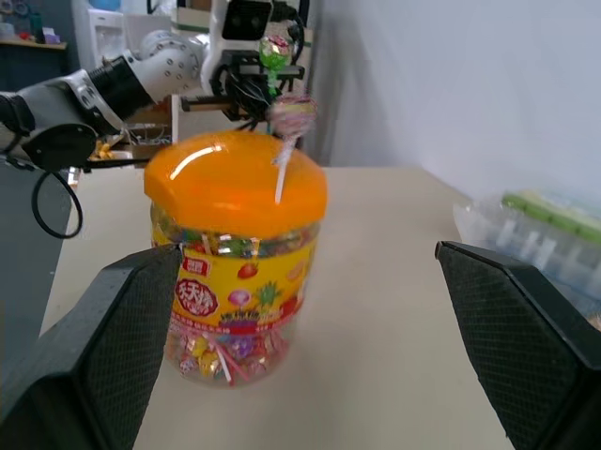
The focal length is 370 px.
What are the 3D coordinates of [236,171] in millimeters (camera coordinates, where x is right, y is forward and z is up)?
(-40, 250, 36)

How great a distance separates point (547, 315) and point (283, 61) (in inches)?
8.57

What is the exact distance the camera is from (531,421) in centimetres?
6.4

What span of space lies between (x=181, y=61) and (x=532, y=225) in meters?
0.542

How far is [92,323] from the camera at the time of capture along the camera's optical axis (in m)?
0.061

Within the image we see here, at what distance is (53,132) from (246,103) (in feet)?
0.588

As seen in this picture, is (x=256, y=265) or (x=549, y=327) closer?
(x=549, y=327)

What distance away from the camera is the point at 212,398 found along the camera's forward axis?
0.312m

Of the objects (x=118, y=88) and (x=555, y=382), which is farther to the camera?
(x=118, y=88)

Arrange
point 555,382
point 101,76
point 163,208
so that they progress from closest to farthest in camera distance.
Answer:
point 555,382 → point 163,208 → point 101,76

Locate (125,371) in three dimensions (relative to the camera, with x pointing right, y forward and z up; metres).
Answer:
(-0.031, 0.066, -0.027)

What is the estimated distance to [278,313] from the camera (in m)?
0.300

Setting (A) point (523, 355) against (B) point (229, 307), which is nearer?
(A) point (523, 355)

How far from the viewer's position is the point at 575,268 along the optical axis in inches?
20.76

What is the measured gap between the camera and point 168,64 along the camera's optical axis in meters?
0.361

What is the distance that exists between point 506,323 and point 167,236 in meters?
0.225

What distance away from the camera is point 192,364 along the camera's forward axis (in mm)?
313

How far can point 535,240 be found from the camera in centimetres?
55.8

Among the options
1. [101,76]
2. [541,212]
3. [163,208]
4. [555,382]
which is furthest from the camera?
[541,212]

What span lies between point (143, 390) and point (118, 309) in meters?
0.020

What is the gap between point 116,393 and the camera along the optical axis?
0.208ft

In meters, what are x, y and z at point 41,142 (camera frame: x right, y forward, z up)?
(-0.229, 0.331, 0.074)

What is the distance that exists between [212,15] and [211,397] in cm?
31.9
